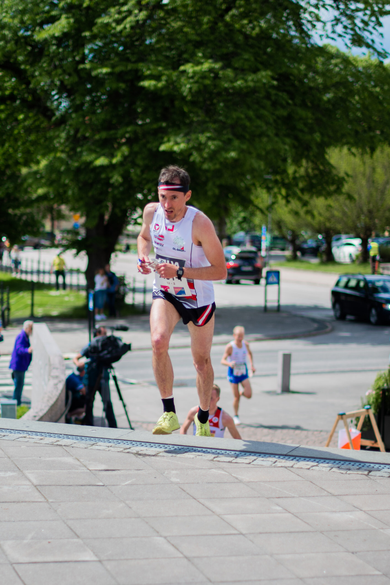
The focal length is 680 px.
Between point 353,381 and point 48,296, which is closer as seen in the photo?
point 353,381

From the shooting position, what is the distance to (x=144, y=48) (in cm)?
1884

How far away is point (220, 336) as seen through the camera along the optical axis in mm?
19609

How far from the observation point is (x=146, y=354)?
1730 centimetres

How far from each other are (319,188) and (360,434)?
620 inches

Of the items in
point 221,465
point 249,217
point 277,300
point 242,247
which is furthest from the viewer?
point 249,217

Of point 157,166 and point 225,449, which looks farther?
point 157,166

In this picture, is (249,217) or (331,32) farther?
(249,217)

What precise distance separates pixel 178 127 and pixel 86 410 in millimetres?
11452

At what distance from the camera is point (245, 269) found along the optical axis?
120 feet

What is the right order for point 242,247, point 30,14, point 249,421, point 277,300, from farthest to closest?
point 242,247 > point 277,300 > point 30,14 > point 249,421

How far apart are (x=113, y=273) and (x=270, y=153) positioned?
7.60 meters

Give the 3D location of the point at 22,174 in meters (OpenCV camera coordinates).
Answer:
(-6.40, -4.36, 25.19)

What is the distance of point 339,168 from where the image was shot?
39.6m

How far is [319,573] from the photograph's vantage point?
3.24m

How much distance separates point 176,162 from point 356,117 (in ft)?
20.4

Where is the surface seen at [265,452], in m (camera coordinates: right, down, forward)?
(0.53, 1.21, 5.15)

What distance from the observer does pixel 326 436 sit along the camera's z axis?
1032 cm

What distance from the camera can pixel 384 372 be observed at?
29.2 ft

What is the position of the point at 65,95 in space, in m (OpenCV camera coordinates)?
(-3.91, -5.97, 20.53)

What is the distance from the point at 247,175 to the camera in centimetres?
2064

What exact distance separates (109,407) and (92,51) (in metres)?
12.5

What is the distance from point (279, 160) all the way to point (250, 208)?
3361mm
